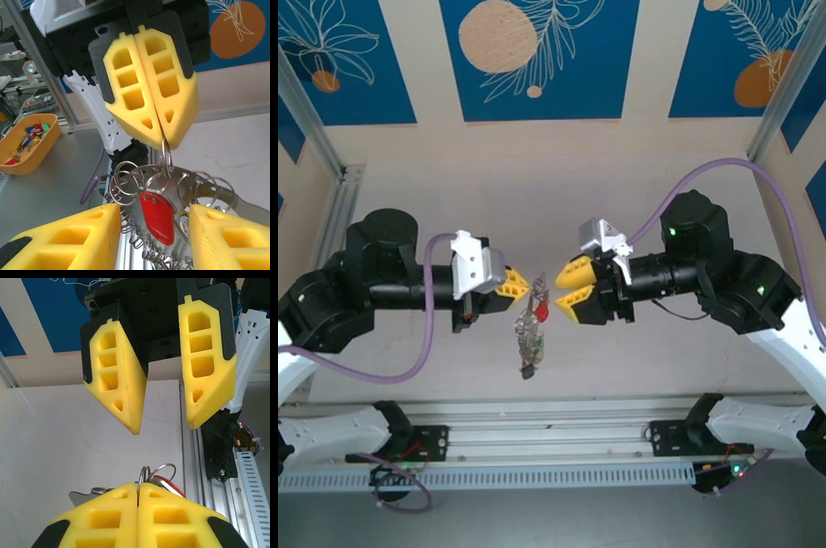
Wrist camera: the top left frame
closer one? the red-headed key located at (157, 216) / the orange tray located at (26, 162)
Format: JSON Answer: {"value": "red-headed key"}
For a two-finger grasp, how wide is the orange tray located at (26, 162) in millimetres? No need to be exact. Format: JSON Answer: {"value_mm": 251}
